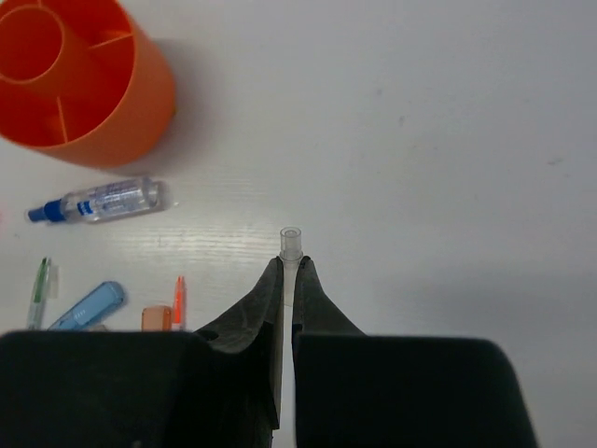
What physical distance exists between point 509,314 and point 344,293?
0.15 metres

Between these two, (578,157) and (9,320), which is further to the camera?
(9,320)

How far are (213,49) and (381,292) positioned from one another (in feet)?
1.00

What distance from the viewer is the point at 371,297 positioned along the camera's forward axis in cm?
34.4

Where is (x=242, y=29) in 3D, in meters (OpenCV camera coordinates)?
(-0.069, -0.205, 0.387)

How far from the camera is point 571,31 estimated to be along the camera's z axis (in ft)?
1.16

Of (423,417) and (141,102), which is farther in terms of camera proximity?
(141,102)

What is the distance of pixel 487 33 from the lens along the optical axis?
1.189 feet

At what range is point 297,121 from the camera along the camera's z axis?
1.214 ft

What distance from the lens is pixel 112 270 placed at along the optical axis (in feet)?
1.21

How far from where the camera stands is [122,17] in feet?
1.01

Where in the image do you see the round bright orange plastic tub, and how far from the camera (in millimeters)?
(76, 89), 292 millimeters

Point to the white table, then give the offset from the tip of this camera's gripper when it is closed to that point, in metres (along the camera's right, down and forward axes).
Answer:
[448, 112], offset (0.144, -0.126, 0.208)

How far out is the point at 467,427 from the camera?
0.03 m

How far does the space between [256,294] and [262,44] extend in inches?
13.81

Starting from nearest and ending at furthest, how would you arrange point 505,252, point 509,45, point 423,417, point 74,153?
1. point 423,417
2. point 74,153
3. point 505,252
4. point 509,45

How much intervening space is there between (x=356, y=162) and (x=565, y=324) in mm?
240

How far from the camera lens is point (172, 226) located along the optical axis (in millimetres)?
370

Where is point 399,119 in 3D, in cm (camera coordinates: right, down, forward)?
(9.2, -10.0, 36.0)

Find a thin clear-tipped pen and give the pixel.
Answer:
[291, 241]
